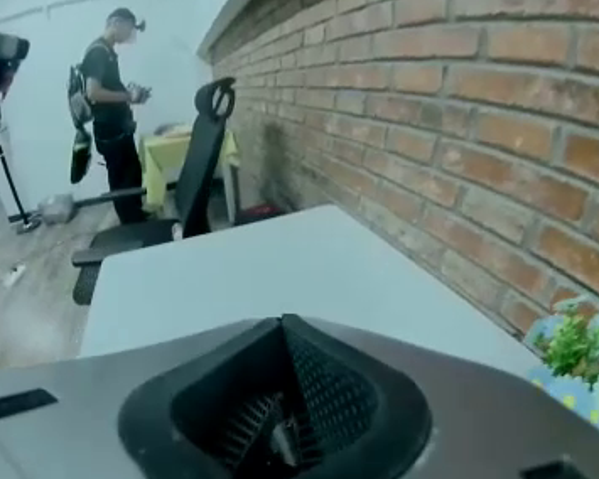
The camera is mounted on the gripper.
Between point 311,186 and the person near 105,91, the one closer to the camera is point 311,186.
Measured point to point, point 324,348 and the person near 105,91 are 188.4 centimetres apart.
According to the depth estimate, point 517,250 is 31.1 centimetres from the camera.
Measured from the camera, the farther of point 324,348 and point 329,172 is point 329,172.
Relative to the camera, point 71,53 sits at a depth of 141.4 centimetres.
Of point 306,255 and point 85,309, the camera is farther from point 85,309.
